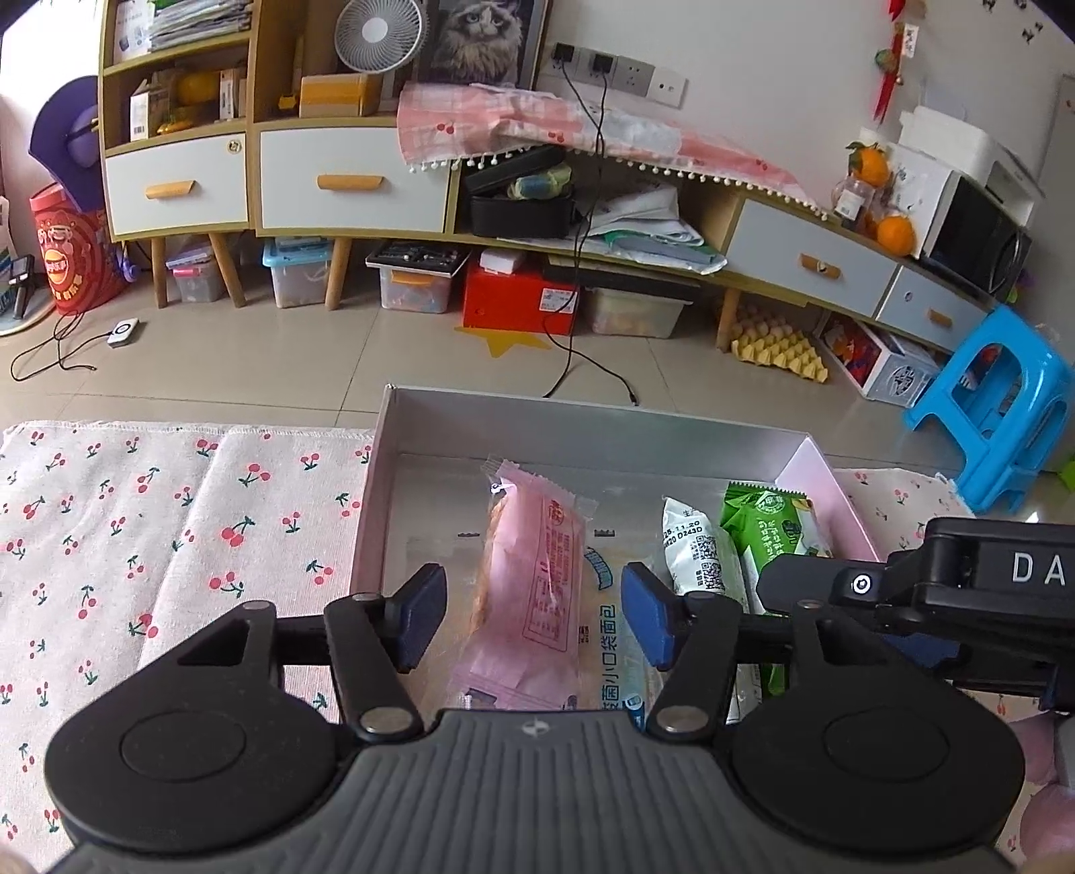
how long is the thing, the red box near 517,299 I make the red box near 517,299 about 8.8 inches.
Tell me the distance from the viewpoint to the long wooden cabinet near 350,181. The long wooden cabinet near 350,181 sits about 28.9 inches away.
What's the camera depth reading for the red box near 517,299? Somewhere near 37.0 inches.
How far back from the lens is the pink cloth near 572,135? Roughly 28.7 inches.
